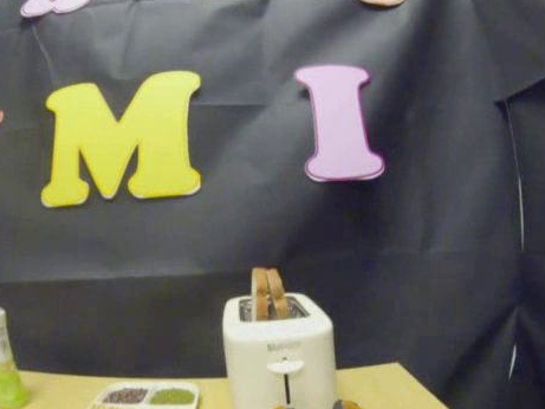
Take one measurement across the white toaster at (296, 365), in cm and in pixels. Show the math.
Real size ≈ 11.7 cm
Edges: (228, 371), (335, 363)
Size in pixels = sqrt((335 - 228)^2 + (371 - 363)^2) = 107 px
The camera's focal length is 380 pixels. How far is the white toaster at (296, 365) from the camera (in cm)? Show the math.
Depth = focal length * real size / size in pixels = 380 * 11.7 / 107 = 41.6 cm
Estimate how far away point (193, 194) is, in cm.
71.8
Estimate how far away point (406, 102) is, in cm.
78.8
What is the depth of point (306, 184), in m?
0.76
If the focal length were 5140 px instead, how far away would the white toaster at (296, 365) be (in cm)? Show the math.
Depth = focal length * real size / size in pixels = 5140 * 11.7 / 107 = 562.0 cm
